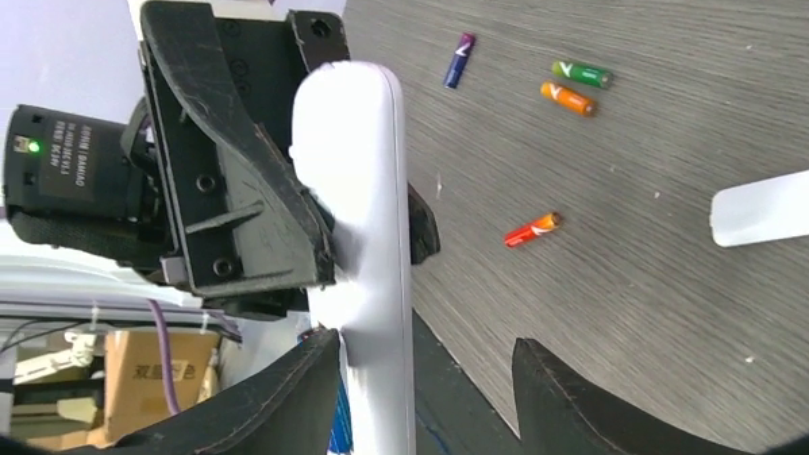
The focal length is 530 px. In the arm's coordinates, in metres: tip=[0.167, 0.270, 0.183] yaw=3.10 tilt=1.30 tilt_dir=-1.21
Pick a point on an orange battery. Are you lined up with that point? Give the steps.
Orange battery: pixel (569, 99)
Going straight down, the gripper lands at: (424, 345)
Error right in the picture ≈ -0.064 m (measured in the arm's xy plane; from this camera angle, the point appears right of the landing spot)
Error up in the picture ≈ 0.162 m
Picture right, in the arm's axes = (cos(yaw), sin(yaw)) = (cos(3.10), sin(3.10)) = (-0.999, 0.042)
Picture up, in the arm's axes = (-sin(yaw), cos(yaw)) = (-0.042, -0.999)
Move = error right × picture right + error up × picture up = -0.064 × (-0.999, 0.042) + 0.162 × (-0.042, -0.999) = (0.057, -0.165) m
Target = tip + move = (0.167, 0.270) + (0.057, -0.165) = (0.224, 0.105) m
Length of the move = √(0.057² + (-0.165)²) = 0.175 m
Lined up (within 0.02 m)? 0.175 ≥ 0.02, so no
